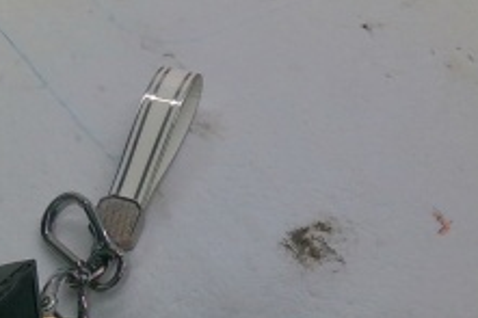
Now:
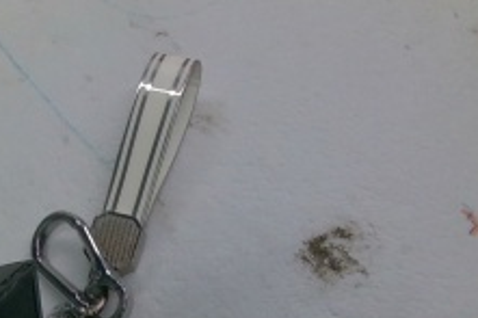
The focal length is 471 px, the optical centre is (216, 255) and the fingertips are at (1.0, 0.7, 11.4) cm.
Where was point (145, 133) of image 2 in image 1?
[148, 134]
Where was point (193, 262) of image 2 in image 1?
[186, 244]
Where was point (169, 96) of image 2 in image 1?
[171, 105]
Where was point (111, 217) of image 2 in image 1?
[115, 200]
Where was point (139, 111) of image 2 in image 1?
[143, 116]
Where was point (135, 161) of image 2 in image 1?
[138, 156]
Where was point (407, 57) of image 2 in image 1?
[388, 84]
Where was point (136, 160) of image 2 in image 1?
[139, 155]
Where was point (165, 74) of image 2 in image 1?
[168, 86]
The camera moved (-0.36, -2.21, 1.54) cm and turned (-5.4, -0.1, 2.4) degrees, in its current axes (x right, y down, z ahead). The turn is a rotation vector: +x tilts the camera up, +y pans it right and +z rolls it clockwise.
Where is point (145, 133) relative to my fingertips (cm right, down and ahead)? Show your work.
In image 1: (148, 134)
Lens distortion: small
With the camera's turn undone = (148, 134) rotated by (5.4, 0.1, -2.4) degrees = (141, 88)
Parallax in y = 88 - 133 = -45 px
Pixels from centre = 88 - 255 = -167 px
Depth = (focal length * move down - pixels from centre * move ahead) / parallax = (471 * (-2.21) - (-167) * 1.54) / (-45) = (-1040.91 - (-257.18)) / (-45) = -783.73 / (-45) = 17.4 cm
Right of the camera = (x - centre x) * depth / focal length = (145 - 216) * 17.4 / 471 = -2.6 cm
Down from the camera = (y - centre y) * depth / focal length = (133 - 255) * 17.4 / 471 = -4.5 cm
Offset = (right, down, depth) - fingertips = (-2.6, -4.5, 17.4) - (1.0, 0.7, 11.4) = (-3.6, -5.2, 6.0) cm
Would the fingertips close on that exact spot? no
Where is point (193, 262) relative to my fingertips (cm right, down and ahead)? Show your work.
In image 1: (186, 244)
Lens distortion: small
With the camera's turn undone = (186, 244) rotated by (5.4, 0.1, -2.4) degrees = (185, 201)
Parallax in y = 201 - 262 = -61 px
Pixels from centre = 201 - 255 = -54 px
Depth = (focal length * move down - pixels from centre * move ahead) / parallax = (471 * (-2.21) - (-54) * 1.54) / (-61) = (-1040.91 - (-83.16)) / (-61) = -957.75 / (-61) = 15.7 cm
Right of the camera = (x - centre x) * depth / focal length = (193 - 216) * 15.7 / 471 = -0.8 cm
Down from the camera = (y - centre y) * depth / focal length = (262 - 255) * 15.7 / 471 = 0.2 cm
Offset = (right, down, depth) - fingertips = (-0.8, 0.2, 15.7) - (1.0, 0.7, 11.4) = (-1.8, -0.5, 4.3) cm
Would the fingertips close on that exact spot? no
